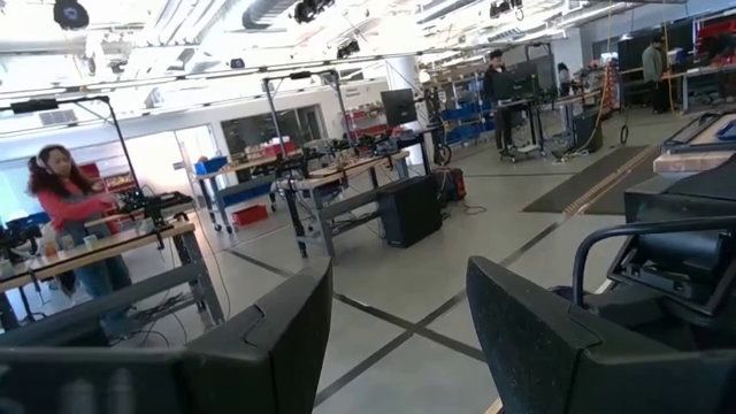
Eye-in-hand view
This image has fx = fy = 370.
(1) From this vantage point, how far off is pixel (x=466, y=192) (feet)? Round it. Return JSON.
Solution: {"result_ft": 16}
(2) what's the real distance pixel (x=460, y=73) to pixel (x=565, y=21)
I need it in feet. Round it. Return JSON.
Solution: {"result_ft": 5}
(3) Compared with pixel (x=460, y=73), is pixel (x=544, y=324) closer to the camera? Return JSON.
Solution: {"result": true}
(4) how far away is pixel (x=163, y=145) from the camera in this shot
I need it in feet. Round it. Return JSON.
Solution: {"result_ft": 18}
(5) What's the depth to pixel (x=409, y=144) (feet)? Round it. Return JSON.
Solution: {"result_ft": 14}
(6) Please tell me the depth of pixel (x=109, y=55) as seen from the camera. I need it in feet. Round it. Return JSON.
Solution: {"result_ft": 15}
(7) Pixel (x=409, y=144) to pixel (x=544, y=324), how far (feet)? Round it. Return JSON.
Solution: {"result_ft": 15}
(8) How far away does pixel (x=565, y=21) sit from the point where this was shot (feet)? Round it. Return JSON.
Solution: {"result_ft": 18}
